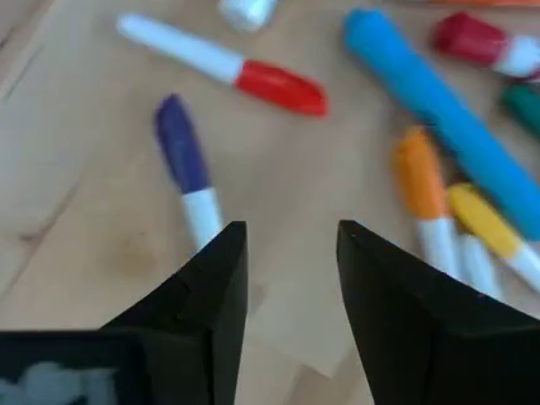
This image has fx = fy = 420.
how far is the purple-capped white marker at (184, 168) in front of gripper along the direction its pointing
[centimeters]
The purple-capped white marker at (184, 168) is 5.3 centimetres ahead.
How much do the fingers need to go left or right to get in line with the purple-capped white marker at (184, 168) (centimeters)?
4.0 centimetres to the left, roughly.
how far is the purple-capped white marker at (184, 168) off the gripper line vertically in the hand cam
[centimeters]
Offset is 0.2 centimetres up.
